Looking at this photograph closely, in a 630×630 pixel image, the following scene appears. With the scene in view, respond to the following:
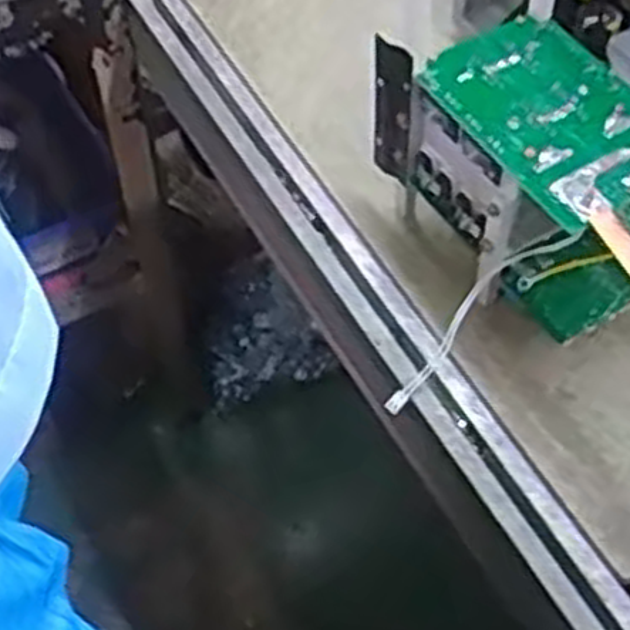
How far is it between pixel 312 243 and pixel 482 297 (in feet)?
0.436

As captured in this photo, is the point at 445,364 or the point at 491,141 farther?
the point at 445,364

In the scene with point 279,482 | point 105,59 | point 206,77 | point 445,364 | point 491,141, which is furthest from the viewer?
point 279,482

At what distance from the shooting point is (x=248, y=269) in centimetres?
149.9

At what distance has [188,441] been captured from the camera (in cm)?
145.0

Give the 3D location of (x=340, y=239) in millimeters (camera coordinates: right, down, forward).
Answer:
(19, -55, 770)

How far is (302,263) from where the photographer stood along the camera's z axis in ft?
2.542

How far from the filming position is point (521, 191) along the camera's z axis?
0.624m

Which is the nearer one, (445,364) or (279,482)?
(445,364)

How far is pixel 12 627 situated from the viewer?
29.1 cm

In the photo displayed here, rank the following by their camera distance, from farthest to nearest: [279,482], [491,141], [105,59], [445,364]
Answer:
[279,482] > [105,59] > [445,364] > [491,141]

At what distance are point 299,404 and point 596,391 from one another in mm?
853

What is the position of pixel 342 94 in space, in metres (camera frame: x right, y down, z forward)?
(0.022, -0.172, 0.828)

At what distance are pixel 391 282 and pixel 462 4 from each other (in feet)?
0.895

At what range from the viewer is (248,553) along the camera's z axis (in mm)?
1346

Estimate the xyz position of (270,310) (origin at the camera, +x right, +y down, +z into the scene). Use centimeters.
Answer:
(-6.1, -0.6, 151.1)

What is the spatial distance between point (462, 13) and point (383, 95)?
210 mm

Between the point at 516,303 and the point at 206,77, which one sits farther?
the point at 206,77

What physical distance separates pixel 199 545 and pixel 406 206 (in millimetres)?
727

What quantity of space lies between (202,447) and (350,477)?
8.15 inches

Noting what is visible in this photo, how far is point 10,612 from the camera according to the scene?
289 millimetres

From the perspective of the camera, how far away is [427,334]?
0.710 m

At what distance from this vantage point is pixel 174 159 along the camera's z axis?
4.669 feet
